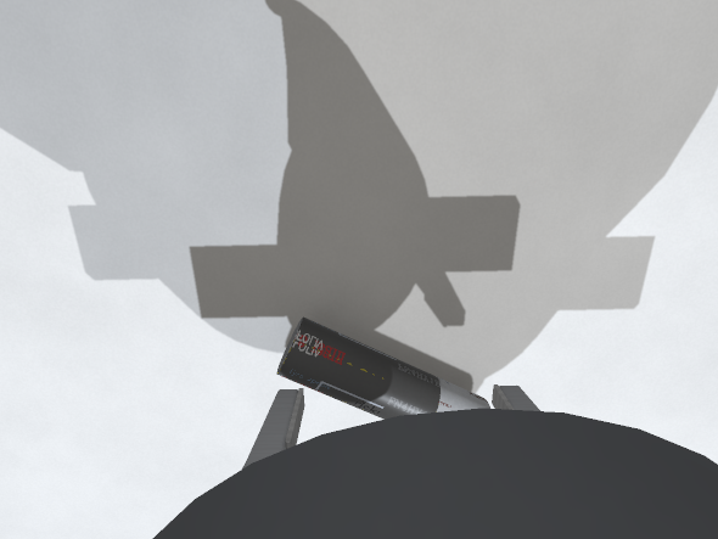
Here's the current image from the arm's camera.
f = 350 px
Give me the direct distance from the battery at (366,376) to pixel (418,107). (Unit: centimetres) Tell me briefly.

Approximately 7.5 cm.

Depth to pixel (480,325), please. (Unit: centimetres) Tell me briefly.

11.4 cm.

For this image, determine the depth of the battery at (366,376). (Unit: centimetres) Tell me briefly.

Depth: 10.0 cm.

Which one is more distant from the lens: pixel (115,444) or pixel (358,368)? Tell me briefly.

That's pixel (115,444).

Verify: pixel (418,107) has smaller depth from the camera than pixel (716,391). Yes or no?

yes

